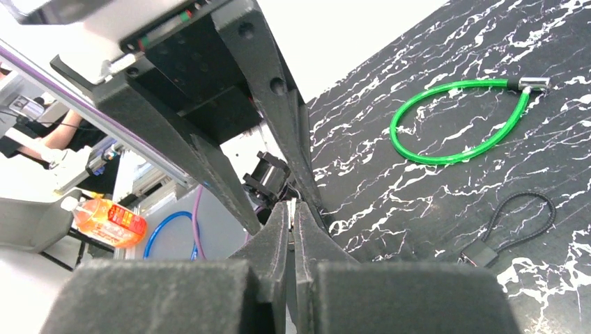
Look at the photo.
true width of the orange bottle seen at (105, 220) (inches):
4.0
